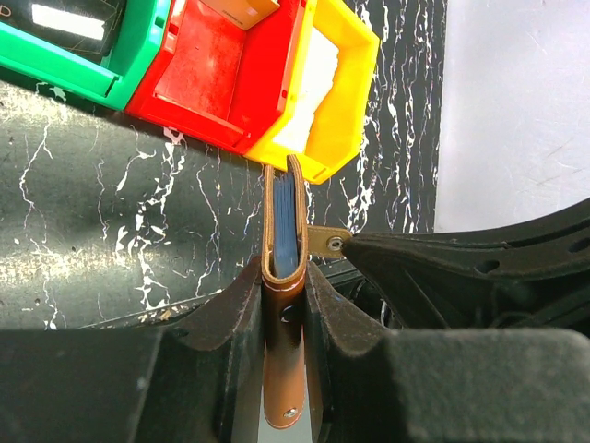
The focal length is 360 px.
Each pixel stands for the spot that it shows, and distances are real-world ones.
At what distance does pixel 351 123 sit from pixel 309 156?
69 mm

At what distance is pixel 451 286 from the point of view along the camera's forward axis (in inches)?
6.65

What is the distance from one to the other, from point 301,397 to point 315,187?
36.1cm

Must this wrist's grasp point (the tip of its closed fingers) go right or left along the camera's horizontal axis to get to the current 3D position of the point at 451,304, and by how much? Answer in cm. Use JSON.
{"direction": "right", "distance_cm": 8.1}

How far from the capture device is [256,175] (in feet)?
1.383

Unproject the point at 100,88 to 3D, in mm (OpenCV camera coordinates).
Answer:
(-139, -101, 264)

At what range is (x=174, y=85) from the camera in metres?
0.337

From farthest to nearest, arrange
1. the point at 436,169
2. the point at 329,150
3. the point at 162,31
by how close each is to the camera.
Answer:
the point at 436,169 → the point at 329,150 → the point at 162,31

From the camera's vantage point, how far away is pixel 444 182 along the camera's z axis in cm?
74.4

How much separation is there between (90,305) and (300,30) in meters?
0.313

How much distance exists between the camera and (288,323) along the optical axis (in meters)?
0.118

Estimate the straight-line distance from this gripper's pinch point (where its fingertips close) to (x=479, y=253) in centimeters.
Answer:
8.7

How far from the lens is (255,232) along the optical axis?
0.430 metres

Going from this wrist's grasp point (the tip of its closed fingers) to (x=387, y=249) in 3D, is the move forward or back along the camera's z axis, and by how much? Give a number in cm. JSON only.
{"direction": "forward", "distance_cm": 3.7}

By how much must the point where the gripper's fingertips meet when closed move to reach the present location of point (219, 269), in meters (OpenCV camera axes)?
(-0.074, 0.032, 0.252)

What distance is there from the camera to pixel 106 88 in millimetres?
266

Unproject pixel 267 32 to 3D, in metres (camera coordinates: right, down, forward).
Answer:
(-0.020, -0.191, 0.357)

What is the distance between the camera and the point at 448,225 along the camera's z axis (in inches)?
29.43

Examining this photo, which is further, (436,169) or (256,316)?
(436,169)

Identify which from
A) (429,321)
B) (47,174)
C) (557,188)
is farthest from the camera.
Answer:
(557,188)

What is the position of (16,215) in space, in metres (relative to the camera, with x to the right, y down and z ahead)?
(-0.206, -0.007, 0.269)

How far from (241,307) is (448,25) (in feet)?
2.646

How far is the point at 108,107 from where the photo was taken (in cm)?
28.2

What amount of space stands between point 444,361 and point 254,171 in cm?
39.7

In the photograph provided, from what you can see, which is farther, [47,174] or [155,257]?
[155,257]

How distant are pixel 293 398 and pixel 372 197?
0.472 metres
